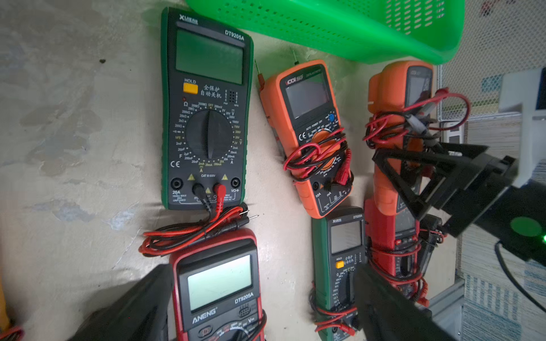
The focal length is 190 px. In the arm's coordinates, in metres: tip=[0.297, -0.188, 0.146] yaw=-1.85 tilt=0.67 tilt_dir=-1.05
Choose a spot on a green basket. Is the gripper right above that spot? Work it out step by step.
Green basket: at (368, 31)
Spot straight below the gripper: (213, 220)
Gap right in the image ≈ 0.124 m
Gap up in the image ≈ 0.166 m
Image right, in the arm's axes = (cos(yaw), sin(yaw)) = (cos(-1.85), sin(-1.85)) = (-0.276, -0.961)
Image up, in the arm's axes = (-sin(yaw), cos(yaw)) = (0.961, -0.276)
Move = gap right * image right + gap up * image up = 0.124 * (-0.276, -0.961) + 0.166 * (0.961, -0.276) = (0.125, -0.165) m
Target = tip + move = (0.297, -0.188) + (0.125, -0.165) = (0.422, -0.353) m
Length of the move = sqrt(0.125^2 + (-0.165)^2) = 0.207 m
Lined up (within 0.02 m)? 0.207 >= 0.02, so no
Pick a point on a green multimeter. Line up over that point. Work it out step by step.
Green multimeter: at (207, 51)
Spot straight below the gripper: (213, 220)
Gap right in the image ≈ -0.005 m
Gap up in the image ≈ 0.148 m
Image right, in the arm's axes = (cos(yaw), sin(yaw)) = (cos(-1.85), sin(-1.85)) = (-0.276, -0.961)
Image up, in the arm's axes = (-sin(yaw), cos(yaw)) = (0.961, -0.276)
Move = gap right * image right + gap up * image up = -0.005 * (-0.276, -0.961) + 0.148 * (0.961, -0.276) = (0.144, -0.036) m
Target = tip + move = (0.297, -0.188) + (0.144, -0.036) = (0.441, -0.224) m
Length of the move = sqrt(0.144^2 + (-0.036)^2) = 0.148 m
Lined up already (within 0.02 m)? 0.148 >= 0.02, so no
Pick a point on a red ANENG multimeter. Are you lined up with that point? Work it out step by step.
Red ANENG multimeter: at (217, 301)
Spot straight below the gripper: (213, 220)
Gap right in the image ≈ 0.002 m
Gap up in the image ≈ -0.071 m
Image right, in the arm's axes = (cos(yaw), sin(yaw)) = (cos(-1.85), sin(-1.85)) = (-0.276, -0.961)
Image up, in the arm's axes = (-sin(yaw), cos(yaw)) = (0.961, -0.276)
Move = gap right * image right + gap up * image up = 0.002 * (-0.276, -0.961) + (-0.071) * (0.961, -0.276) = (-0.069, 0.018) m
Target = tip + move = (0.297, -0.188) + (-0.069, 0.018) = (0.228, -0.170) m
Length of the move = sqrt((-0.069)^2 + 0.018^2) = 0.071 m
Lined up (within 0.02 m)? 0.071 >= 0.02, so no
